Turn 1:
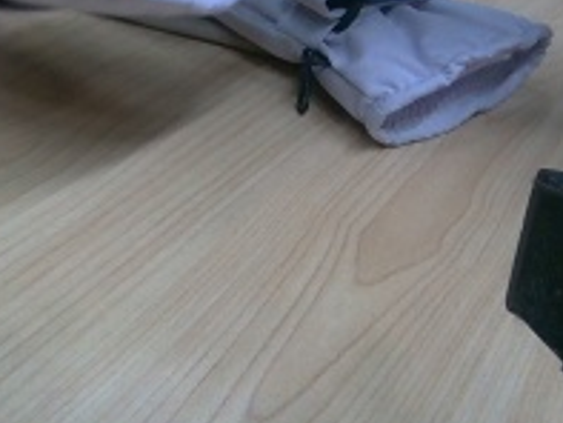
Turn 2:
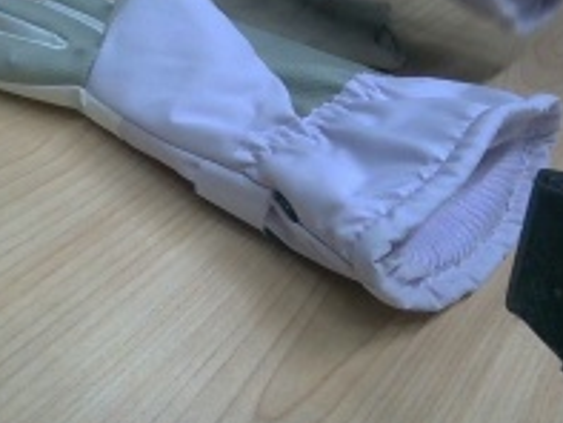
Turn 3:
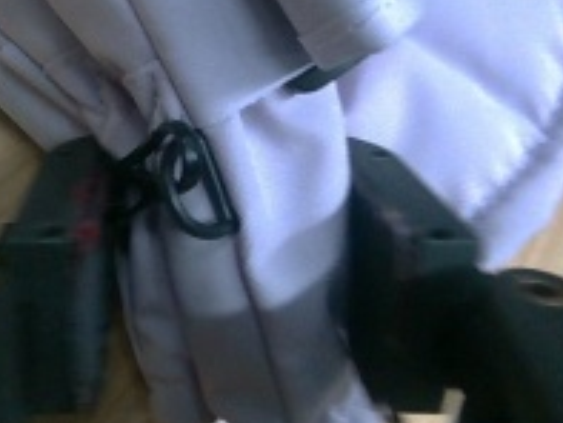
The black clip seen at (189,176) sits 83 mm from the camera.
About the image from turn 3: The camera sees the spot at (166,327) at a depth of 90 mm.
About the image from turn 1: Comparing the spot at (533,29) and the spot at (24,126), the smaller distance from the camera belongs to the spot at (24,126).
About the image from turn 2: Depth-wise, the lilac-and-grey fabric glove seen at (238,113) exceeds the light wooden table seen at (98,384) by 50 mm.
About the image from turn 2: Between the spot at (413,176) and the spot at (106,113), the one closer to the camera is the spot at (413,176).
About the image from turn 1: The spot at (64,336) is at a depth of 160 mm.
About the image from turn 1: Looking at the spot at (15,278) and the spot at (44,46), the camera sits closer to the spot at (15,278).
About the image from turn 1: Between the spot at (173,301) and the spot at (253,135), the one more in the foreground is the spot at (173,301).
